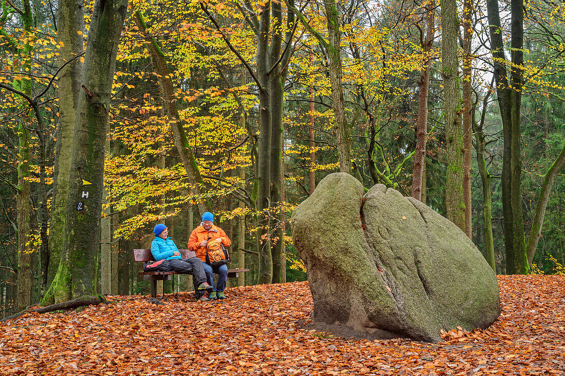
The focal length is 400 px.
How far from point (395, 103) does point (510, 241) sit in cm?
743

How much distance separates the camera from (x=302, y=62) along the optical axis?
1227 centimetres

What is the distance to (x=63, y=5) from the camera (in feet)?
24.4

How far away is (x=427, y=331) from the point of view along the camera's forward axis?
454 cm

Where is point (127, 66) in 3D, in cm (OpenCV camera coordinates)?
(-575, -450, 1477)

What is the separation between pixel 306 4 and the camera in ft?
35.4

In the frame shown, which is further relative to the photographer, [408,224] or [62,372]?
[408,224]

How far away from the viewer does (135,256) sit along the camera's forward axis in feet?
23.0

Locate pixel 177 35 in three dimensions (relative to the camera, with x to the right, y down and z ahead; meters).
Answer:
(-2.85, -4.16, 10.80)

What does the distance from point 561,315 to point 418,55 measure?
8325 millimetres

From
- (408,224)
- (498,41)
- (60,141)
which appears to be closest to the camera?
(408,224)

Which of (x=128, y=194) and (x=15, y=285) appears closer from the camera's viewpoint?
(x=128, y=194)

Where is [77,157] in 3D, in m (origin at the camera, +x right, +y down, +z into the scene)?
(-3.10, -0.47, 6.03)

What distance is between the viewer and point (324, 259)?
16.5 ft

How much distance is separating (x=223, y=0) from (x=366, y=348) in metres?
9.42

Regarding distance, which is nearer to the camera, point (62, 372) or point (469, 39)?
point (62, 372)

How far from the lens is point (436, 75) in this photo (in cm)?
1789

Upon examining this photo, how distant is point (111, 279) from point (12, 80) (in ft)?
26.7

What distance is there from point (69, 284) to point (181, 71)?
8267mm

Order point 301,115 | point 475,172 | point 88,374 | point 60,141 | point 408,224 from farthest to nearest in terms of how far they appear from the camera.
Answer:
point 475,172, point 301,115, point 60,141, point 408,224, point 88,374

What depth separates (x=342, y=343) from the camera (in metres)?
4.56

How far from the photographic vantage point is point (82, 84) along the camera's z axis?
5984mm

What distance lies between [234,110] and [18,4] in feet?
26.5
